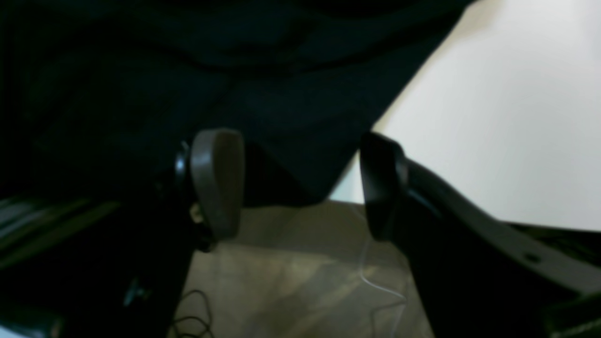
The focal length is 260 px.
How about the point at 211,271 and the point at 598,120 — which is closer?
the point at 598,120

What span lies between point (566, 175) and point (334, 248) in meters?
0.877

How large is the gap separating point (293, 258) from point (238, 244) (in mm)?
210

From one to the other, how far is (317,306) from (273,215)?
0.438 meters

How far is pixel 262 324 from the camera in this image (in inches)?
41.20

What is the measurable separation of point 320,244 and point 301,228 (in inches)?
3.86

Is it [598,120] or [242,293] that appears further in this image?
[242,293]

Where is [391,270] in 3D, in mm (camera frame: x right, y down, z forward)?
(347, 391, 991)

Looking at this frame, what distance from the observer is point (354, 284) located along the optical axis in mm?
1009

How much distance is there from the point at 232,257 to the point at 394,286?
64.0 cm

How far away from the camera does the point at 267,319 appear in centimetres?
104.2

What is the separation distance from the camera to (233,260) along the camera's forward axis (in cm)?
96.6

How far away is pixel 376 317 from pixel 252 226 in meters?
0.643

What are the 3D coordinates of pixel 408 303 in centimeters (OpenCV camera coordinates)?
(43.3, 54.1, 103.3)

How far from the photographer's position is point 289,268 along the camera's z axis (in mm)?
983

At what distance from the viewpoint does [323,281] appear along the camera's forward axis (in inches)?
39.51

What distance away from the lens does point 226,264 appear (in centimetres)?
96.9

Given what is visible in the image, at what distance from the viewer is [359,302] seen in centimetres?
103.2

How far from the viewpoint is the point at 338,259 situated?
97.6 centimetres

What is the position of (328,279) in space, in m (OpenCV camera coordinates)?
(0.105, 0.427, 1.001)

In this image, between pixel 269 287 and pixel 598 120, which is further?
pixel 269 287
